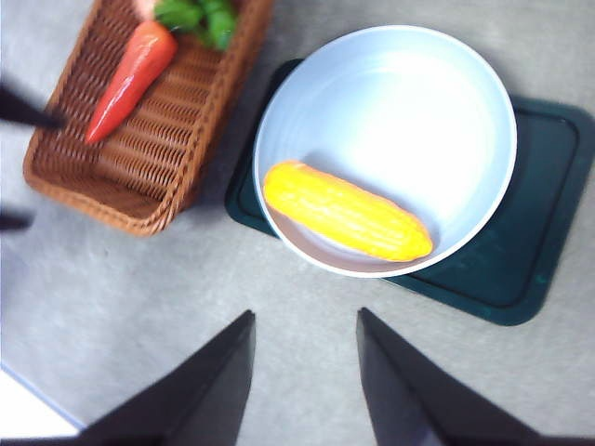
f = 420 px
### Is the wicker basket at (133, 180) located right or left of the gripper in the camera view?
left

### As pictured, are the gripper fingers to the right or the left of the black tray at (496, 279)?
left

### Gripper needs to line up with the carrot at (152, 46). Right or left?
left

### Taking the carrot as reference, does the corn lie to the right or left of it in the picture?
right

